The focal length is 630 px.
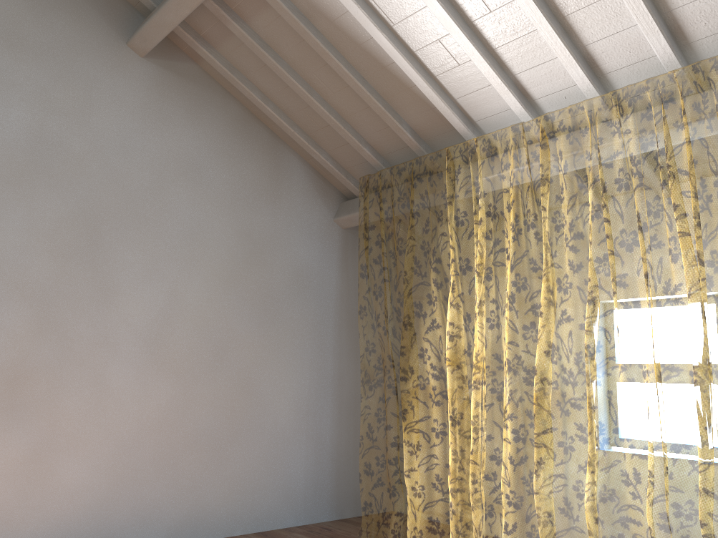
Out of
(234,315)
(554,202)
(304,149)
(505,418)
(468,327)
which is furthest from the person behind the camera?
(505,418)

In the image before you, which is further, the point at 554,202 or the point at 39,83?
the point at 554,202

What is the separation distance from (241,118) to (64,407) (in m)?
2.36

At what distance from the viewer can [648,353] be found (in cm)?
1004

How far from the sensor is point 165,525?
4043mm

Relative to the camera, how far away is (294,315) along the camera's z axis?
4.87m

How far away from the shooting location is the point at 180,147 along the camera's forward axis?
14.5 feet

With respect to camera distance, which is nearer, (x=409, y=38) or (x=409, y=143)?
(x=409, y=38)

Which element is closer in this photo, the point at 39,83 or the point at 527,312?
the point at 39,83

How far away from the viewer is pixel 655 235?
36.6 feet

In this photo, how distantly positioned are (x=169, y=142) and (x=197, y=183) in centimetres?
34

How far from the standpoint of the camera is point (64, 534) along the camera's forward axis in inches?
144

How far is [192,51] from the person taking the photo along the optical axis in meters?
4.48

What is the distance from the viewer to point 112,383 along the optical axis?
155 inches

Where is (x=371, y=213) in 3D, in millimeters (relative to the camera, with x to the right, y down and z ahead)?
(298, -1363, 15594)

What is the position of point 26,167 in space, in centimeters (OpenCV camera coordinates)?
(-196, -60, 375)

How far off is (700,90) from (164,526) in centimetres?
995

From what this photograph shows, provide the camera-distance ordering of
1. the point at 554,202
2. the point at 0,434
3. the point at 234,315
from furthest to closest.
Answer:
the point at 554,202
the point at 234,315
the point at 0,434

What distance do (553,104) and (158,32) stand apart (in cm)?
247

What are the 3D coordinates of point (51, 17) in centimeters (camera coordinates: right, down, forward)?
(-191, -156, 394)

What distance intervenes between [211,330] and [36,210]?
1341 millimetres

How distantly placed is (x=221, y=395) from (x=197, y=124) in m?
1.92

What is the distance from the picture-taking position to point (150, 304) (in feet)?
13.6
